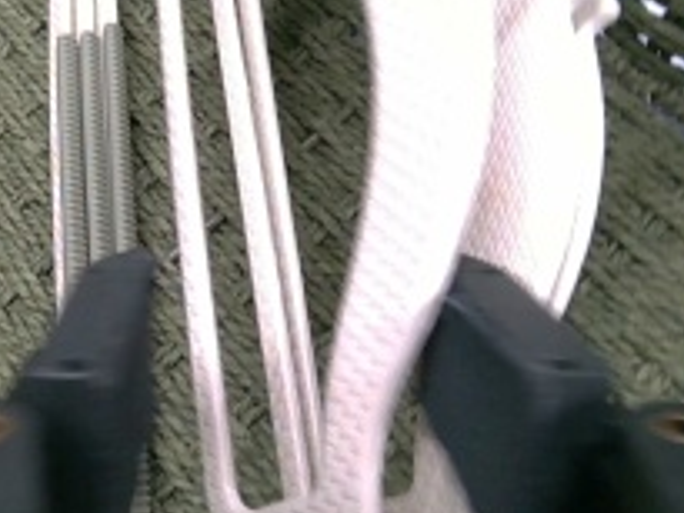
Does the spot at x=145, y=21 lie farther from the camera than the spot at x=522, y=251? Yes.
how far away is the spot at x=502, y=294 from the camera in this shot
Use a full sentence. The spot at x=502, y=294 sits 9.1 cm from the camera.
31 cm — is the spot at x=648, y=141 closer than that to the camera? Yes.
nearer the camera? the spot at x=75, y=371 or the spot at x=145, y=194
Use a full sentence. In the comparison between the spot at x=75, y=371 and the spot at x=145, y=194, the closer to the camera is the spot at x=75, y=371.
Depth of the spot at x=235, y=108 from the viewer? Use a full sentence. The z-distance from the camera to the spot at x=235, y=108 is 20.5 cm.
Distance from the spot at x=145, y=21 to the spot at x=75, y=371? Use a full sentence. The distance from the spot at x=75, y=371 to the spot at x=145, y=21 is 18.6 cm.
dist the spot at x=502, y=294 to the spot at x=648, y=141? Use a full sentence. The Euclidean distance from the spot at x=502, y=294 to the spot at x=648, y=141 measures 13.4 cm.
